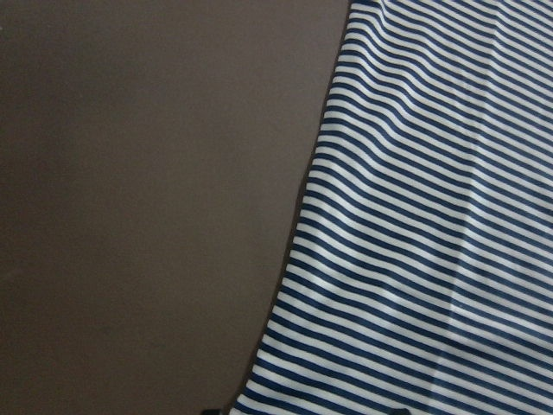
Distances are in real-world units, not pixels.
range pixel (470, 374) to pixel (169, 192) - 15.6 centimetres.
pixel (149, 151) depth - 17.3 centimetres.
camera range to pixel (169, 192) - 17.2 centimetres.
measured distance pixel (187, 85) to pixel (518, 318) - 18.9 centimetres.
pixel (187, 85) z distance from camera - 18.1 centimetres.
